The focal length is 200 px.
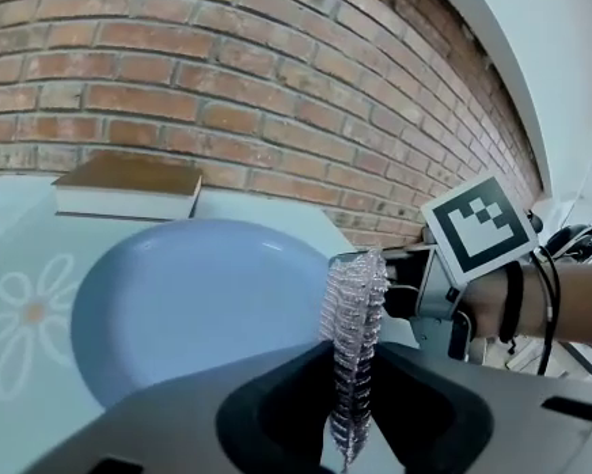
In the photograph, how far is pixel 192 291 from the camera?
206 mm

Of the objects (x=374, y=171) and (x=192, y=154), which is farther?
(x=374, y=171)

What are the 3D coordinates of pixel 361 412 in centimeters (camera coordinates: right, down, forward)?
(2.9, 9.0, 8.1)

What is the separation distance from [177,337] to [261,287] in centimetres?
10.1

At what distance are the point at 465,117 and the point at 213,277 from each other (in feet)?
2.879

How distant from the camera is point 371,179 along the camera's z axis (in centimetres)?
55.3

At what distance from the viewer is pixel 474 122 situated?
1.753 feet

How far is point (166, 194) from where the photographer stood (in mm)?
280

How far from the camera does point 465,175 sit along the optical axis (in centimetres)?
66.8

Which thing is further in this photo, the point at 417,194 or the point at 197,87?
the point at 417,194

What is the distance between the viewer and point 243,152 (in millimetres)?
427

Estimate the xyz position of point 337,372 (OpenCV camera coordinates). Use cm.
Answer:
(1.7, 6.6, 8.7)

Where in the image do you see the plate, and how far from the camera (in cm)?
(185, 304), 19.2 cm

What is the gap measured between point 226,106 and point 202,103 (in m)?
0.045

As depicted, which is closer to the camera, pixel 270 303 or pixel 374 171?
pixel 270 303

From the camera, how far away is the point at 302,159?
470mm

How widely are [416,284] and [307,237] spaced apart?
0.797 ft

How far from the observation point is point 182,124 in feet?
1.193

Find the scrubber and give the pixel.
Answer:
(353, 334)
